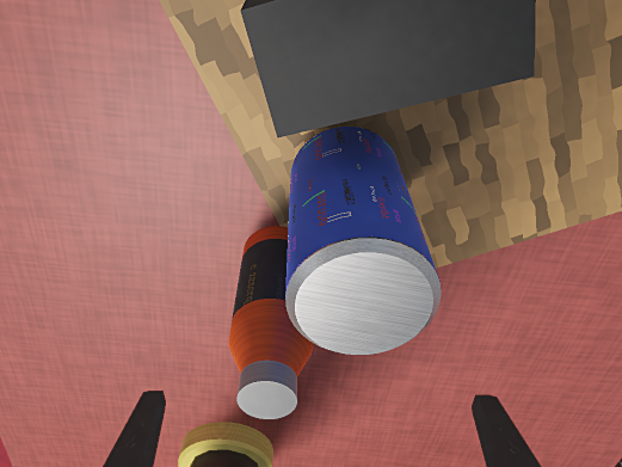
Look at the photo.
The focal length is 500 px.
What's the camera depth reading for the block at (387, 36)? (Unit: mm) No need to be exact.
199 mm
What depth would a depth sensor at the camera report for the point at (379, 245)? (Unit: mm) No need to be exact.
196 mm
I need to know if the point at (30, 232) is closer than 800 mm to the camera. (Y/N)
Y
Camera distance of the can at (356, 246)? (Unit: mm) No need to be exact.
196 mm
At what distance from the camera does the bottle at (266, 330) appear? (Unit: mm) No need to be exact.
258 mm
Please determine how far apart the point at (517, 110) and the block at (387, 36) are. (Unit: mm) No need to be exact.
128 mm
